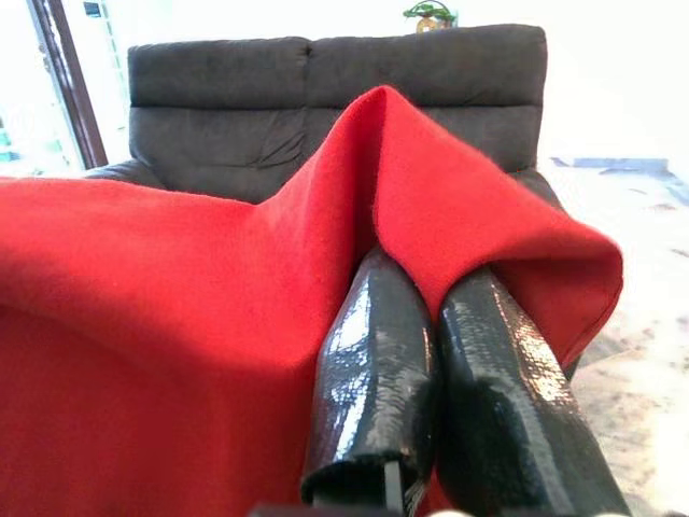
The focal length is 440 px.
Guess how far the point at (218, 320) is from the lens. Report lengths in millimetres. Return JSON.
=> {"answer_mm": 78}
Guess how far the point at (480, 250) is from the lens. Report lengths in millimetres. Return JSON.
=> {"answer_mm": 69}
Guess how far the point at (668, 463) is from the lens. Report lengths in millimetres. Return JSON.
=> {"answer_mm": 976}
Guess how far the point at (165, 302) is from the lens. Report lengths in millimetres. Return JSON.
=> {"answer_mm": 77}
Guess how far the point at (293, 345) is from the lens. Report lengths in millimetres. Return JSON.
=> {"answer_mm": 74}
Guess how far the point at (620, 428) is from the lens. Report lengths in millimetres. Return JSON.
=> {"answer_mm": 1055}
